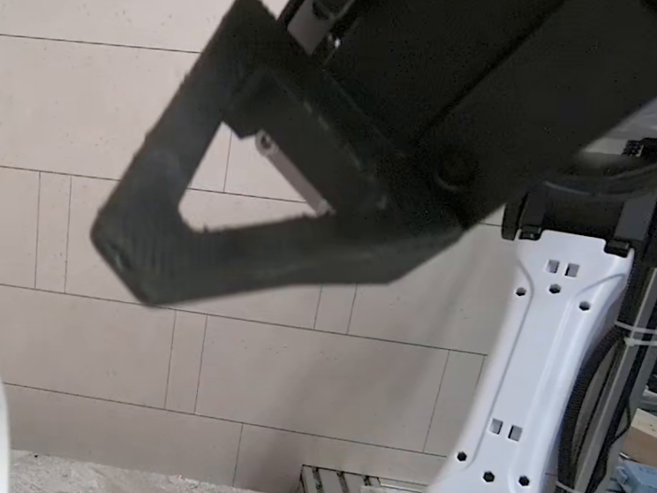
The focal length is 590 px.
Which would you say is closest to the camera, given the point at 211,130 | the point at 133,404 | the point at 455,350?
the point at 211,130

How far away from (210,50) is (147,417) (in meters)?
0.652

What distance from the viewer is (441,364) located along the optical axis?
2.446ft

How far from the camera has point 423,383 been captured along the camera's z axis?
2.448 feet

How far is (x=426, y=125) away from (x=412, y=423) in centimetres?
65.7

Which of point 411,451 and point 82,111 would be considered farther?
point 411,451

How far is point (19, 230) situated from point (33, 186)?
5.2 cm

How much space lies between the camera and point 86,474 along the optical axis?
0.600 meters

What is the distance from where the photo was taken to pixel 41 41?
60.3 centimetres

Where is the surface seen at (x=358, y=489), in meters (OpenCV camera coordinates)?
(0.032, 0.264, 0.708)

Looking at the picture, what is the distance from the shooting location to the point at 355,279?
0.415 ft

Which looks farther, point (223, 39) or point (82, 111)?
point (82, 111)

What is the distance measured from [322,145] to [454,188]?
0.095ft

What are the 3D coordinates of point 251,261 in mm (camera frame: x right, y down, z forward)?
(-14, 3, 103)

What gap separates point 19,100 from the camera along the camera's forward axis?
1.998 feet

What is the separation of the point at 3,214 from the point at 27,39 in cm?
18.4

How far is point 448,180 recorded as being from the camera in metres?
0.142

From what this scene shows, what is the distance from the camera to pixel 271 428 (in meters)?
0.727

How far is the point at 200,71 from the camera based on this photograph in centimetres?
12.1

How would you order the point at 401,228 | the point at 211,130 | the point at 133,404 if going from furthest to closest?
the point at 133,404
the point at 401,228
the point at 211,130

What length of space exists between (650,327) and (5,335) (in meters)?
0.702

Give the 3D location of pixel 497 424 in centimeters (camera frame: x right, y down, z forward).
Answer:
(10.0, 10.7, 41.7)
